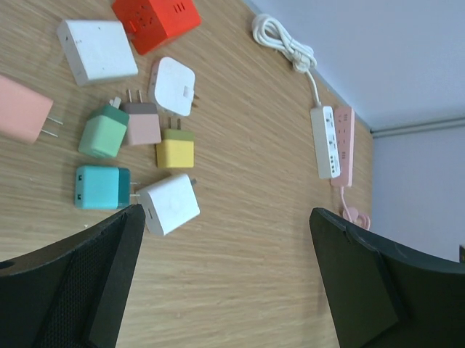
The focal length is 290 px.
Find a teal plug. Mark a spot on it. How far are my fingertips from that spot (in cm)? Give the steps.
Where the fingertips would meet: at (226, 210), depth ≈ 14.9 cm
Teal plug: at (105, 128), depth ≈ 25.7 cm
Forward = object depth - fingertip depth = 25.7 - 14.9 = 10.8 cm
Right of the fingertips ≈ -11.2 cm
Down from the fingertips ≈ -6.1 cm
Distance = √(forward² + right² + down²) = √(10.8² + (-11.2)² + (-6.1)²) = 16.7 cm
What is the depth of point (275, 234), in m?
0.505
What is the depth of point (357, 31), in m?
0.536
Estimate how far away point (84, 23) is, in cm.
26.0
